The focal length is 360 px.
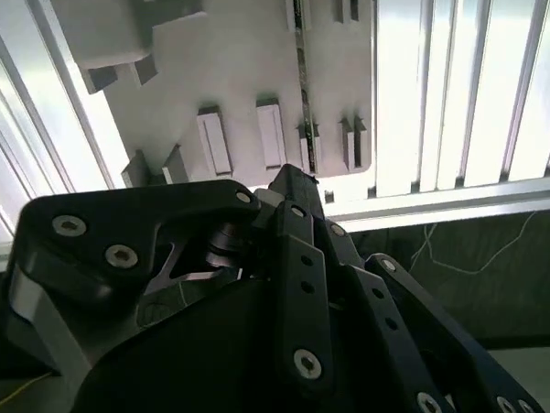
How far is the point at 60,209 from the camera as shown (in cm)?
7.5

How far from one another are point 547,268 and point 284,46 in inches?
66.38

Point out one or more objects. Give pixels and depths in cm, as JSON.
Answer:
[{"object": "ram", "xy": [303, 90], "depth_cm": 28.0}]

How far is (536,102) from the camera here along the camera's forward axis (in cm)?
29.2

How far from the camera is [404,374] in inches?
2.79

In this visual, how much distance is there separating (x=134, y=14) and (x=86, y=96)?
18.5 centimetres

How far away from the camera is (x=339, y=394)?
0.231 ft

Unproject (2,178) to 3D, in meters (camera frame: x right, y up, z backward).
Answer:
(-0.252, 0.026, -0.328)

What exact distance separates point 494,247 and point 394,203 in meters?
1.314

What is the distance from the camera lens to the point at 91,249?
71mm

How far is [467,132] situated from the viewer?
307 millimetres

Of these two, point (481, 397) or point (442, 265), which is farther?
point (442, 265)

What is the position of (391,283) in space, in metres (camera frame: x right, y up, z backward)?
(0.037, -0.025, -0.116)

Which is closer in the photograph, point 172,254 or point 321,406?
point 321,406

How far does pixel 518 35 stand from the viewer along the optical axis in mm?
266

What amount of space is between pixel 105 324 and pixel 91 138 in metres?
0.282

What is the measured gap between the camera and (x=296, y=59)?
26.9cm

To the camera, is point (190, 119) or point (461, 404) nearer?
point (461, 404)
